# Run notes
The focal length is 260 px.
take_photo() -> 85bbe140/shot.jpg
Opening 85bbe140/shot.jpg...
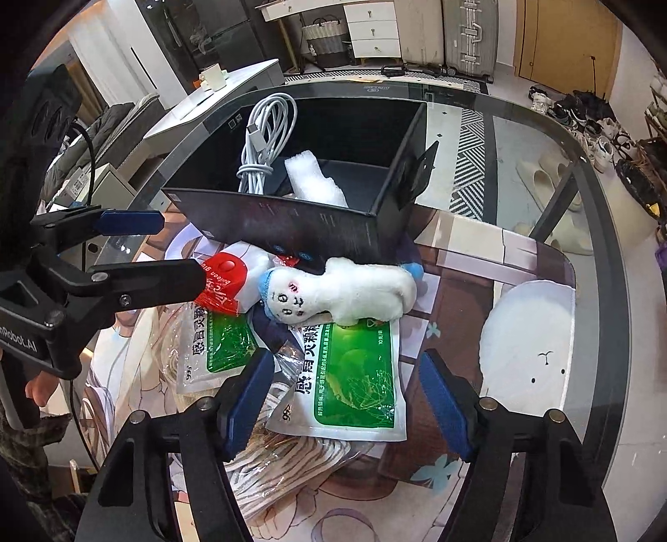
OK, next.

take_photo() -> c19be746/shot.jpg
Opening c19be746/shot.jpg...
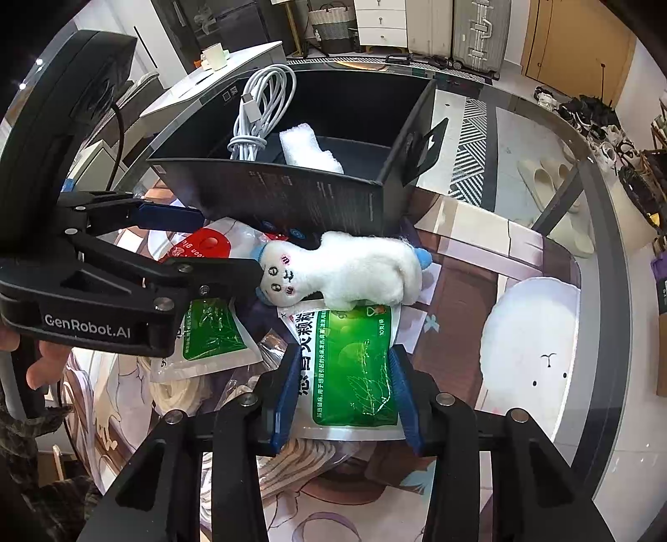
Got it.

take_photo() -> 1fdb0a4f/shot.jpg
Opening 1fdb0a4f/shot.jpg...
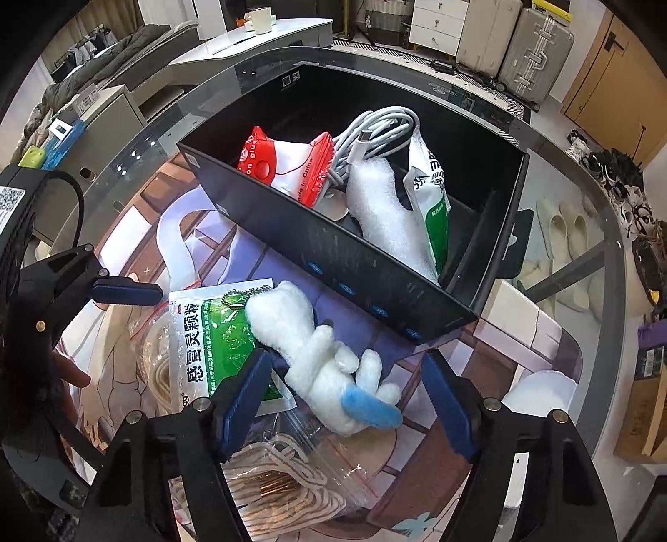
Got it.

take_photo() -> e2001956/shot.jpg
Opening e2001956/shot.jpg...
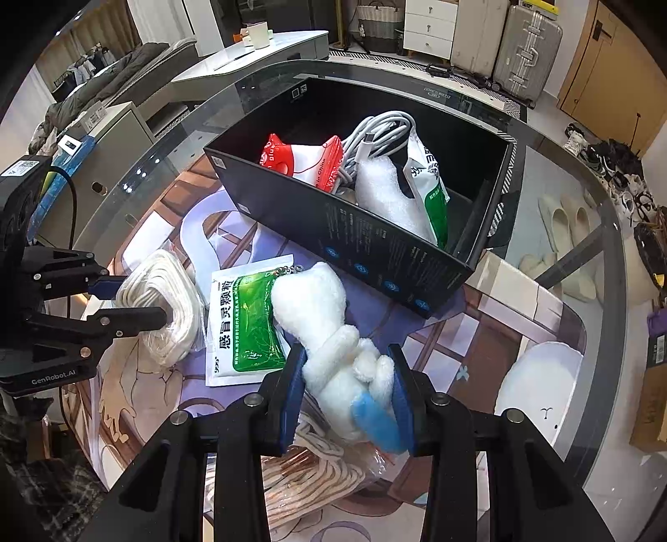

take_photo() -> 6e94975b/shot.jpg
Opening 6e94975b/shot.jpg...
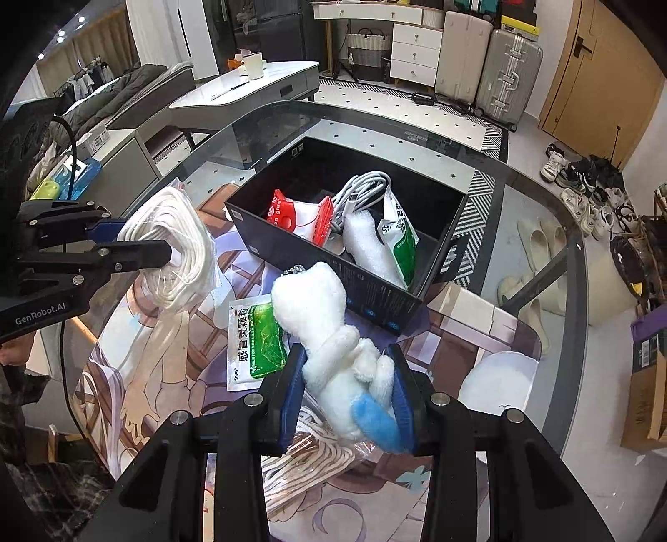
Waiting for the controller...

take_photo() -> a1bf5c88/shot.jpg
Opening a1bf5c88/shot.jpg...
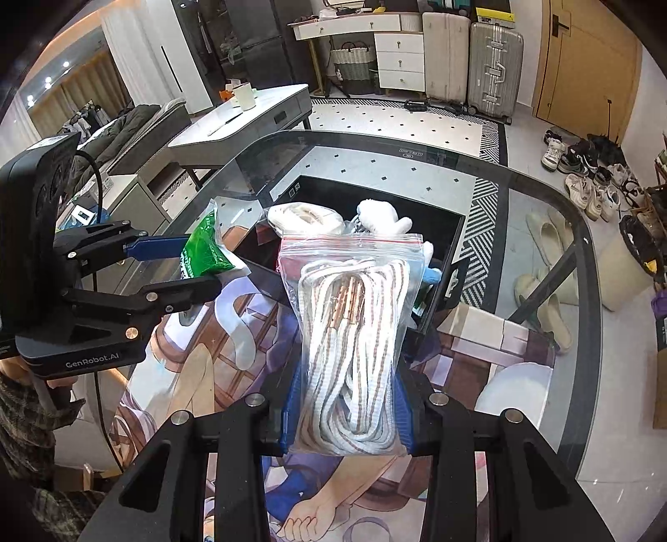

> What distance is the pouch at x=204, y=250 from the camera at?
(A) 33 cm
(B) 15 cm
B
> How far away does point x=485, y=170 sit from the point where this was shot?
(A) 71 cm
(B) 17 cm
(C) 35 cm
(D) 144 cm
C
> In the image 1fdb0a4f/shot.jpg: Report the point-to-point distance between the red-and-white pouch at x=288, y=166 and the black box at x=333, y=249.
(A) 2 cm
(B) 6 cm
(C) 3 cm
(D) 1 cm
B
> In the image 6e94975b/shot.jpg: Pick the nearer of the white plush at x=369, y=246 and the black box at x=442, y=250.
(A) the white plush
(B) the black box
B
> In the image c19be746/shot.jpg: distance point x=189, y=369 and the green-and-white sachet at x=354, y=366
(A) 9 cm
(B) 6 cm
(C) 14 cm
A
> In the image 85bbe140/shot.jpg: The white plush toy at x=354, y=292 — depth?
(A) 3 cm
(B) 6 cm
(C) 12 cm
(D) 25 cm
C
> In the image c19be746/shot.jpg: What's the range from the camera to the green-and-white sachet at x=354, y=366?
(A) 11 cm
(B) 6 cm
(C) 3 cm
A
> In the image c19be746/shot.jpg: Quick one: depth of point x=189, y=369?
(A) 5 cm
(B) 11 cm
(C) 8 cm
B
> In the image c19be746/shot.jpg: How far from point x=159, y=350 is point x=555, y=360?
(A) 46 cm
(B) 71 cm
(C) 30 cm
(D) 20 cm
D
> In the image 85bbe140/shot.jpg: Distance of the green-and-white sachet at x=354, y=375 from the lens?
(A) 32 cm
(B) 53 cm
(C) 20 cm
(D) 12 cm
D
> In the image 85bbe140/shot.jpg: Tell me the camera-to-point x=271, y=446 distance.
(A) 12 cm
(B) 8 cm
A
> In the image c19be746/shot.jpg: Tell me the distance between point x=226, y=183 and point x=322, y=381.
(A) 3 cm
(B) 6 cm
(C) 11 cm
C
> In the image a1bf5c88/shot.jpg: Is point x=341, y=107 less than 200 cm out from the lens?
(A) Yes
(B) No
A
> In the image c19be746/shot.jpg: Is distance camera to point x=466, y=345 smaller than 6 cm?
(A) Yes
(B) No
B
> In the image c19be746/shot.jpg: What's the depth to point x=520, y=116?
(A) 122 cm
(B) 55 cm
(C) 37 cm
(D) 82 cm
D
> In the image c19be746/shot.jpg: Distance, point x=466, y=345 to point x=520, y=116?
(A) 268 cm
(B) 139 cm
B
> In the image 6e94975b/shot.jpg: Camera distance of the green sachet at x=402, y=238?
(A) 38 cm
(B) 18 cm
B
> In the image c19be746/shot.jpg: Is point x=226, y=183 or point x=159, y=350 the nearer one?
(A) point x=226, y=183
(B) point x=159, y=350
B
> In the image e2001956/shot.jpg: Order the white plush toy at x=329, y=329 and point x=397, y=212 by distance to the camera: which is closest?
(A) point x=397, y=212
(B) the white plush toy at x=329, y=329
B
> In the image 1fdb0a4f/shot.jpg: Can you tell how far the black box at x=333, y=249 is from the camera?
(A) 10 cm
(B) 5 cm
A
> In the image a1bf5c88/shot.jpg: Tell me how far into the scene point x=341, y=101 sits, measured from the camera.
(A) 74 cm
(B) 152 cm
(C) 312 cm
B
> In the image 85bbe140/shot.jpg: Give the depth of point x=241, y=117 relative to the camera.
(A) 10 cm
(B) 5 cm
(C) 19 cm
C
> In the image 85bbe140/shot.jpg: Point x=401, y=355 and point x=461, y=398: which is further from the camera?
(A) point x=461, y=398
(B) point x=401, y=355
B
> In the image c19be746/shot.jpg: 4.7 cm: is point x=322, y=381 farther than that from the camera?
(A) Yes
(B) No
A
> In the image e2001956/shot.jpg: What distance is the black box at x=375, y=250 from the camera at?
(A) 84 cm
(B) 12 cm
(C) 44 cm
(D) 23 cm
B
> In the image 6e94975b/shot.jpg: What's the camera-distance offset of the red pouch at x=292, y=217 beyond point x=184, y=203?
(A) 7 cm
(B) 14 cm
A
